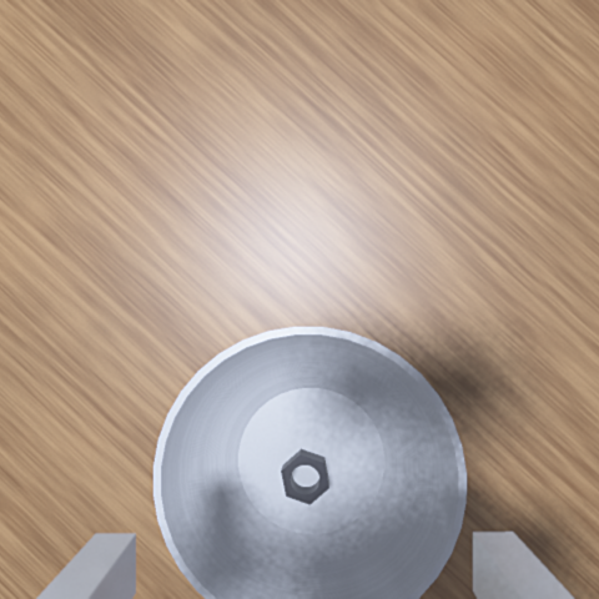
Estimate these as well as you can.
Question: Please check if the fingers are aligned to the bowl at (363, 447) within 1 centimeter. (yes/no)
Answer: no

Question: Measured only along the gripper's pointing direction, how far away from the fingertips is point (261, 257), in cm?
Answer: Roughly 11.8 centimeters ahead of the tips.

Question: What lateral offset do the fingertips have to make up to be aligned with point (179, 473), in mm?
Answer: From here, 52 millimeters left.

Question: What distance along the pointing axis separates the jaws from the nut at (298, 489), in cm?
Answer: Approximately 10.8 centimeters.

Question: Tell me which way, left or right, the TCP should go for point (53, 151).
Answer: Left!

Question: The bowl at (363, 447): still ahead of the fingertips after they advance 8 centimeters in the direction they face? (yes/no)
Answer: yes

